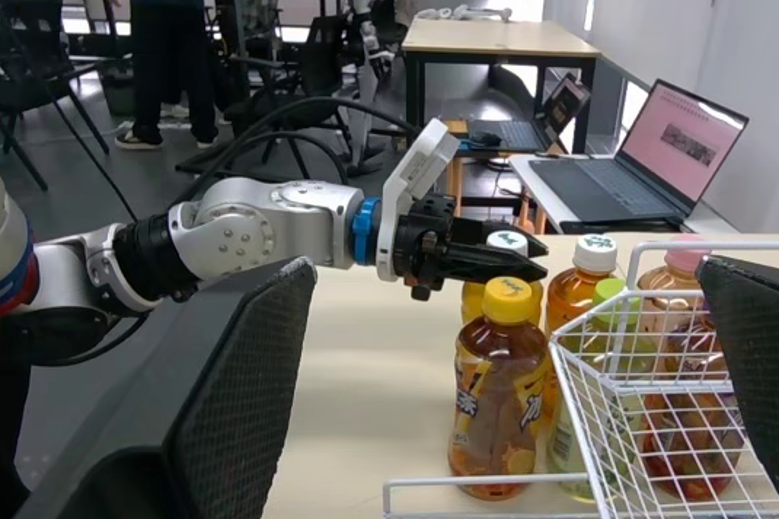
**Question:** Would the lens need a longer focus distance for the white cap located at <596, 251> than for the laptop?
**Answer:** no

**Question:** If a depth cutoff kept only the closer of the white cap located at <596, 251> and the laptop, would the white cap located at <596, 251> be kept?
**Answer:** yes

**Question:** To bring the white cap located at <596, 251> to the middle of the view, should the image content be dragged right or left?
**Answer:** left

